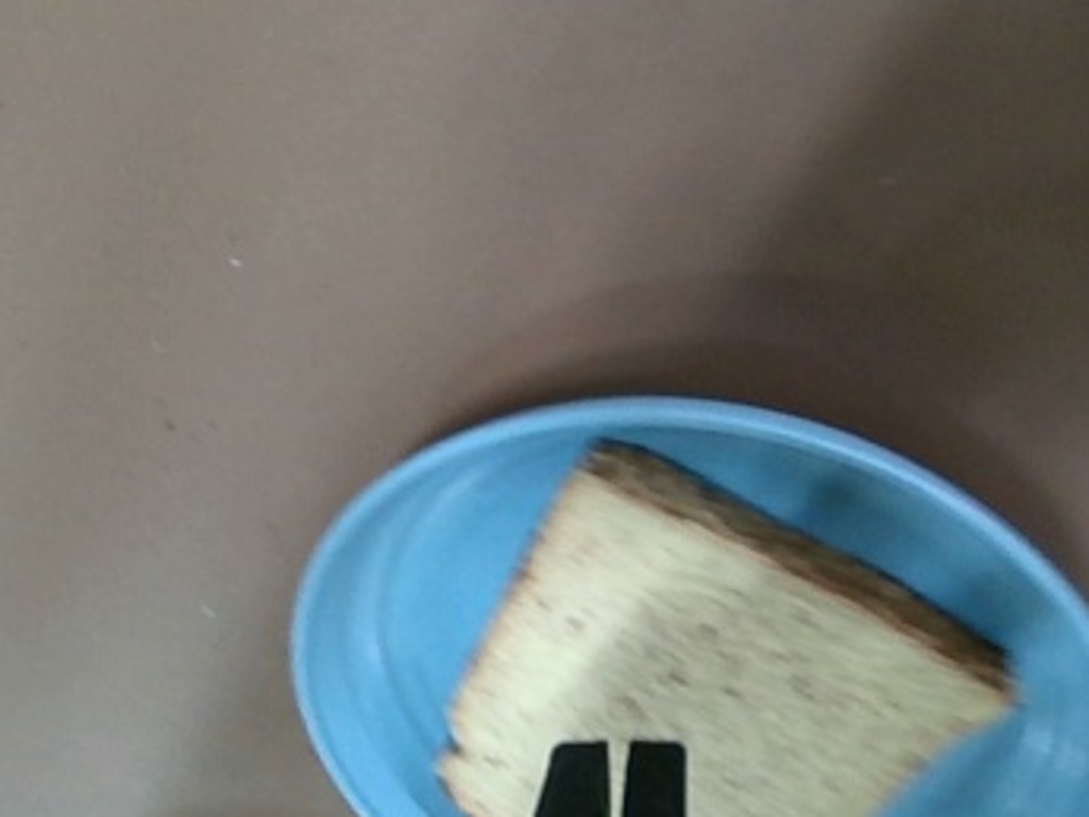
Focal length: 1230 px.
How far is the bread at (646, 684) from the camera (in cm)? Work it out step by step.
True size ≈ 9.7 cm
Edge pixels: (501, 608), (879, 807)
Size in pixels = √((879 − 501)² + (807 − 608)²) = 427 px
Distance from the camera = focal length × true size / size in pixels = 1230 × 9.7 / 427 = 27.9 cm
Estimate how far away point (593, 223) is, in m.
0.244
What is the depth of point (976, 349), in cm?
24.2
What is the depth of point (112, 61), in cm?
24.5
